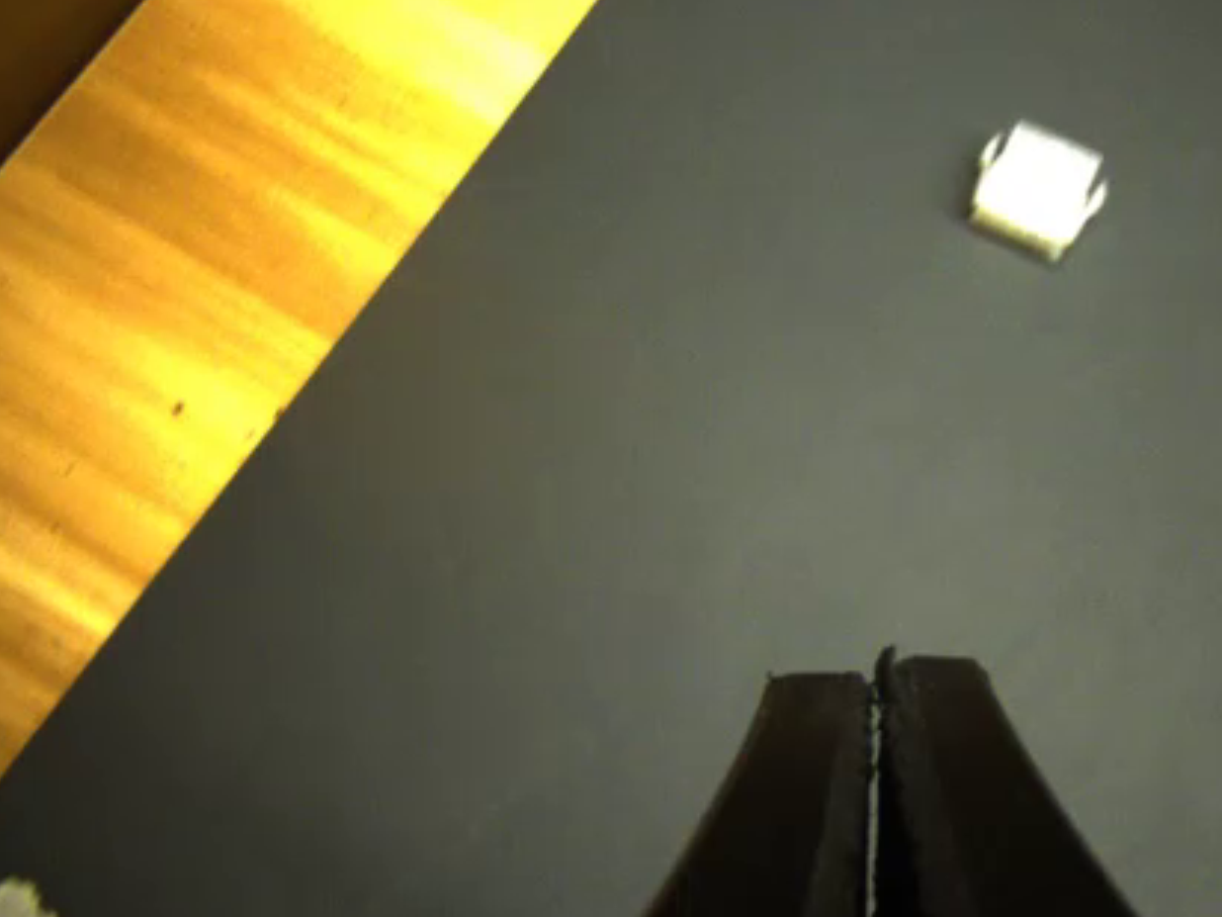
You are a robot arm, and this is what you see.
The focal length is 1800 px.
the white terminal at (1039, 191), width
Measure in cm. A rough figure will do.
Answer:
Approximately 3 cm
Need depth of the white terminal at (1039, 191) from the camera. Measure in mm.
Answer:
Approximately 360 mm
